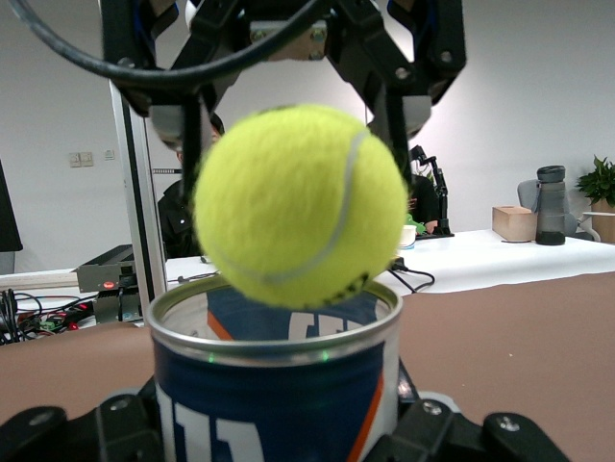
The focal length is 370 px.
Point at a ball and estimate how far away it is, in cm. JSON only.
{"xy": [298, 208], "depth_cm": 8.6}
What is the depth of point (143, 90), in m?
0.137
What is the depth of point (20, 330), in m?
0.696
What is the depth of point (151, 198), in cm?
60.7
